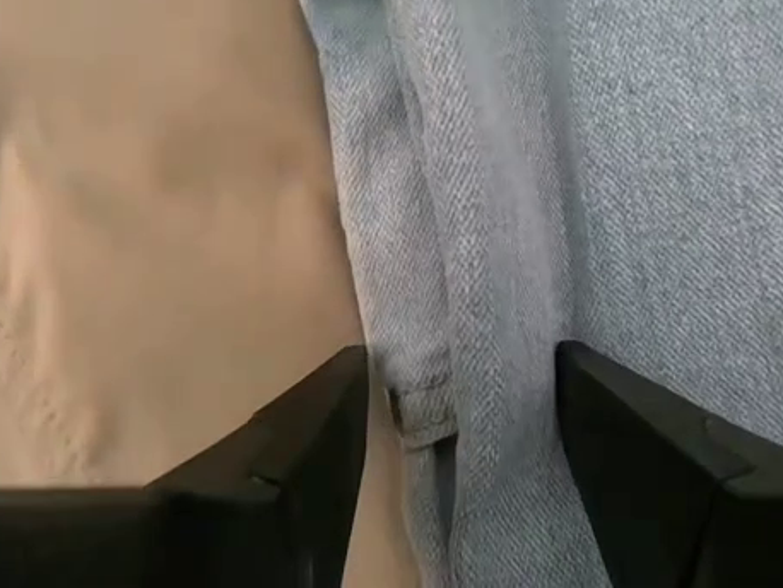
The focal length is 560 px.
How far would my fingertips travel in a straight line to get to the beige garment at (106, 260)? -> I estimate 8.3 centimetres.
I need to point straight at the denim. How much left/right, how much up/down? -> Move 3.5 centimetres to the right and 4.2 centimetres up to align with the denim.
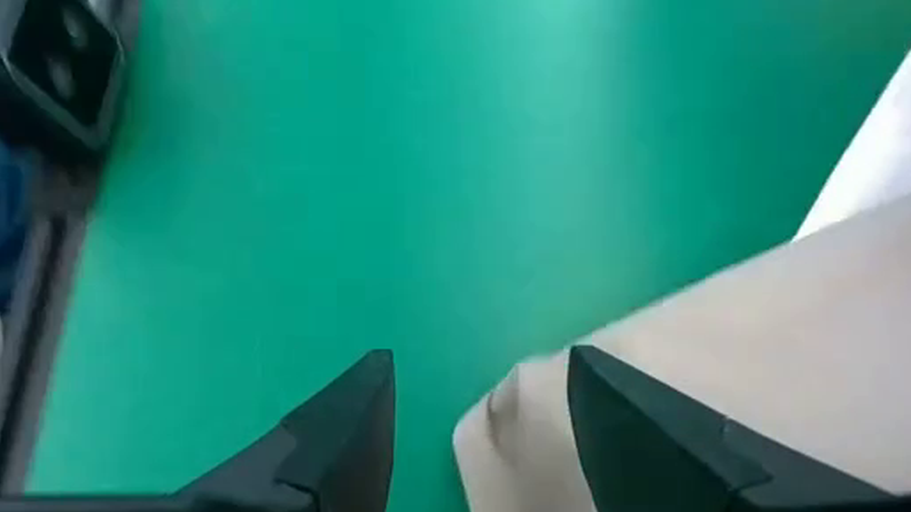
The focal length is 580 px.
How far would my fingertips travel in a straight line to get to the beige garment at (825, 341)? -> I estimate 10.7 centimetres.
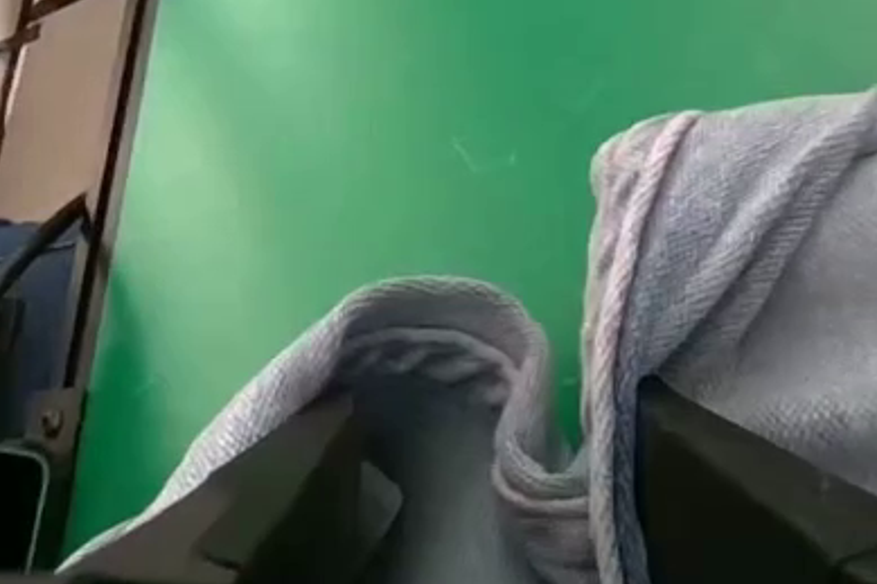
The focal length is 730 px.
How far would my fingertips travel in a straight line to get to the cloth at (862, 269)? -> I estimate 5.7 centimetres.
